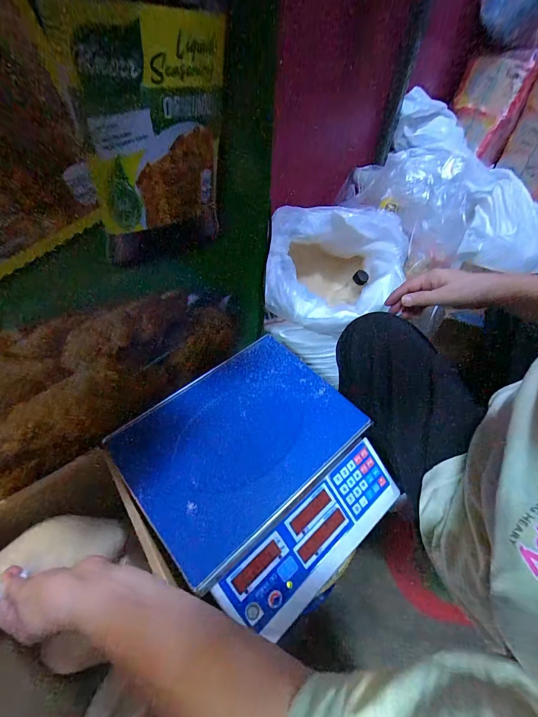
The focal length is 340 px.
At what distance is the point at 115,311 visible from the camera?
0.382m

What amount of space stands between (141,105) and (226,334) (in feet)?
1.076

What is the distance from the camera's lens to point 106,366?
41.7 centimetres

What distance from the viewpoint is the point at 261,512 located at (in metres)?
0.418

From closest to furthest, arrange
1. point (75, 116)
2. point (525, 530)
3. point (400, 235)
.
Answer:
point (525, 530) → point (75, 116) → point (400, 235)

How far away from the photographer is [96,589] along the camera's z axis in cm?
29.3

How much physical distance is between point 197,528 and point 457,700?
298mm

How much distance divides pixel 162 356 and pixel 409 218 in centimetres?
62.4

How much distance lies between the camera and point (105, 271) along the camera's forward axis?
343 mm

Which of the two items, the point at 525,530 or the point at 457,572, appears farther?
the point at 457,572

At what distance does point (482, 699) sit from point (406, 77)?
108.4 cm

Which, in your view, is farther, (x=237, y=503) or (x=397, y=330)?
(x=397, y=330)

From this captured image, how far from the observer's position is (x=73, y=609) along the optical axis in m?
0.283

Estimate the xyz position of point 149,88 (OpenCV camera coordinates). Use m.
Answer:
(-0.095, -0.216, 0.268)

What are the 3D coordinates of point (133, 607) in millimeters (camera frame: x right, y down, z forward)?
(-114, 209, 282)

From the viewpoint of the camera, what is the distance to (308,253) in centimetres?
74.4

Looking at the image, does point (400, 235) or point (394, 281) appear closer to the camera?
point (394, 281)

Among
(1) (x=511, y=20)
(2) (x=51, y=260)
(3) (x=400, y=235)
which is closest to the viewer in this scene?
(2) (x=51, y=260)

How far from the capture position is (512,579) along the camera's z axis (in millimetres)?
193

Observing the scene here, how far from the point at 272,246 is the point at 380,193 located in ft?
1.230

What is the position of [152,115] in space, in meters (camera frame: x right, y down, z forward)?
(-0.098, -0.204, 0.281)

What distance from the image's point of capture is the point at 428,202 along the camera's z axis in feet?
2.675

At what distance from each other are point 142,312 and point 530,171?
4.238 ft
